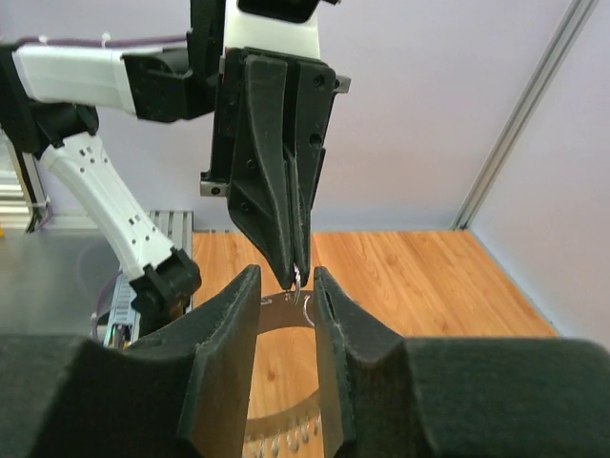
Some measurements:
Q: Which sits further from the lens, point (603, 172) or point (537, 162)?
A) point (603, 172)
B) point (537, 162)
A: B
Q: Is point (527, 65) farther from the camera than point (162, 285), or is it the other way around?
A) point (527, 65)
B) point (162, 285)
A: A
Q: Find the real distance, not the image one, between point (162, 285) and point (213, 368).
A) 80.3 centimeters
B) 45.7 centimeters
A: B
Q: Give me the depth of point (213, 368).
A) 6.9 centimeters
B) 12.0 centimeters
A: A
Q: Is the gap between the camera and point (362, 236) smaller than 200 centimeters?
A) Yes
B) No
A: A
